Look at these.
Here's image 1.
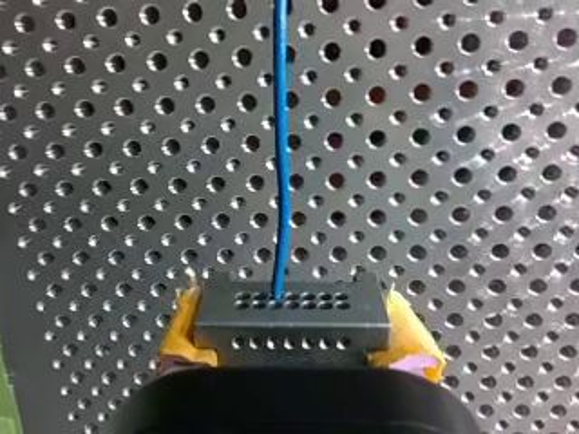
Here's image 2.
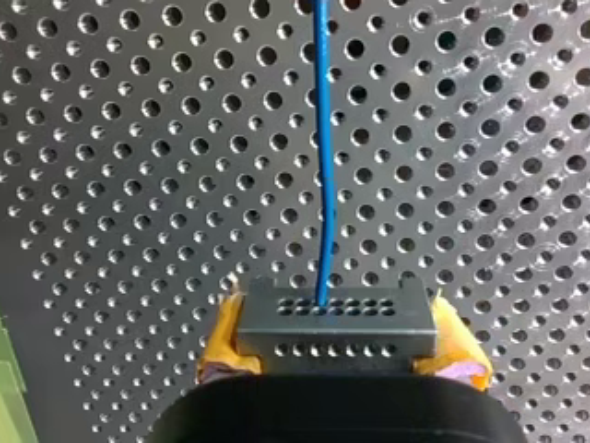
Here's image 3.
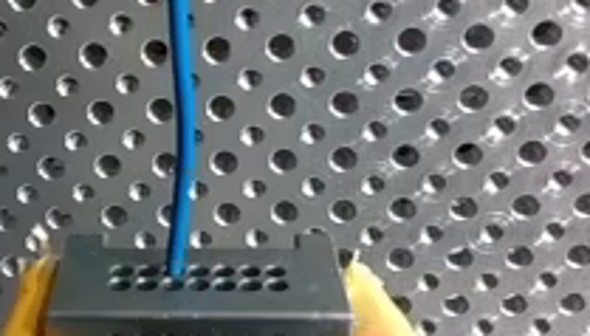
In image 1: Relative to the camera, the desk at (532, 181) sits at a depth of 261 millimetres.
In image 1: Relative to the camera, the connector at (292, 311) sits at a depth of 115 millimetres.
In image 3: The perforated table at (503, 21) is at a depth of 270 millimetres.
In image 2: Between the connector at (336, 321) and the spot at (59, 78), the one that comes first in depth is the connector at (336, 321).
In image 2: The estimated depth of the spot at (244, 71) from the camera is 262 millimetres.
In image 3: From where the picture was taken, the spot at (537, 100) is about 285 millimetres away.
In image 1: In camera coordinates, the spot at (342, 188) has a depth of 271 millimetres.
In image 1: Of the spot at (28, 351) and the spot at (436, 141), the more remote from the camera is the spot at (28, 351).
